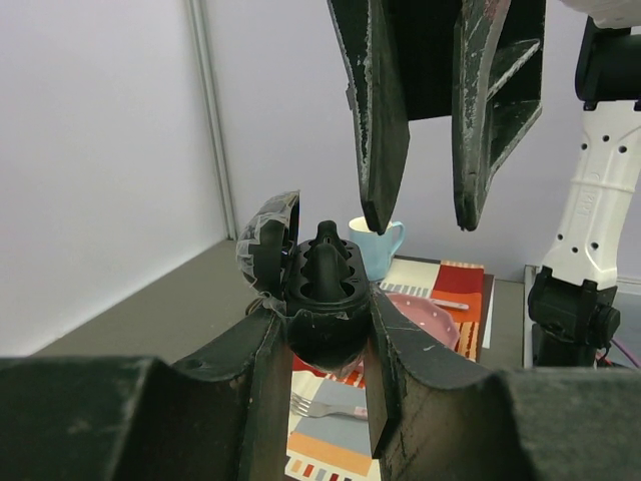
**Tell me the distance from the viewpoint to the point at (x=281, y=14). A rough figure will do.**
around 32 inches

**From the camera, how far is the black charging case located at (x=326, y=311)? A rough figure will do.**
around 4 inches

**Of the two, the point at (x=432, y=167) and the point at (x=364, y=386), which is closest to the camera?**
the point at (x=364, y=386)

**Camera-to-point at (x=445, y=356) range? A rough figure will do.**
around 3 inches

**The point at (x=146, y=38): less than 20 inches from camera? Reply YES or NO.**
NO

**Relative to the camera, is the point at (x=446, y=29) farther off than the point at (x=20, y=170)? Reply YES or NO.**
NO

